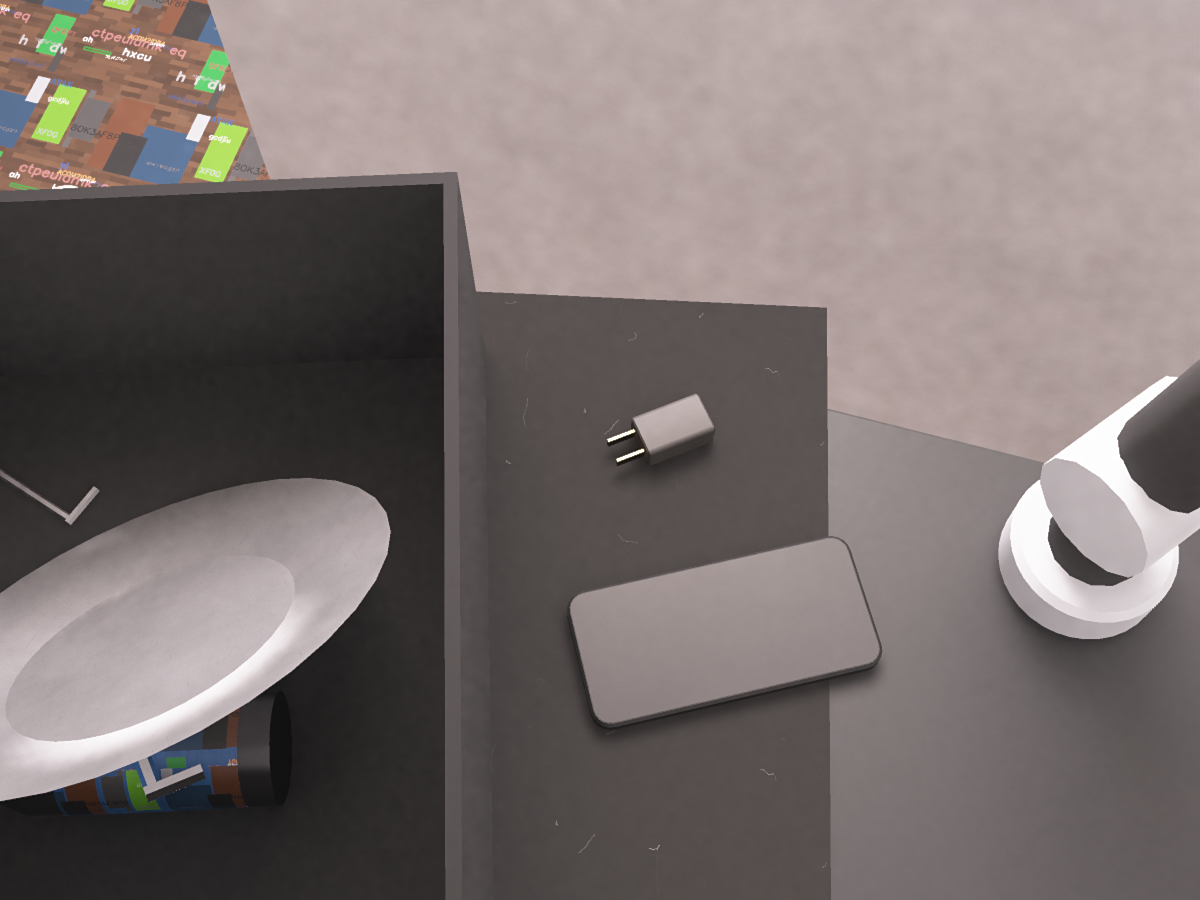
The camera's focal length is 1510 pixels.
Give me the range from the camera to the point at <263, 684>. Give it in centimeters. A rough figure will do. Don't use digits. -> Sixty-one centimetres.
How far away from the viewer does the phone at pixel <722, 632> sit in centimeters? A rough figure will do. Don't use digits. -> Seventy-eight centimetres.
Camera distance of the plug at pixel <668, 431> in centimeters? A rough figure will do. Don't use digits. -> Eighty-two centimetres.
How far from the camera would you say the plate at pixel <175, 623> is in centimeters? A rough figure will do. Don't use digits. -> Seventy-two centimetres.
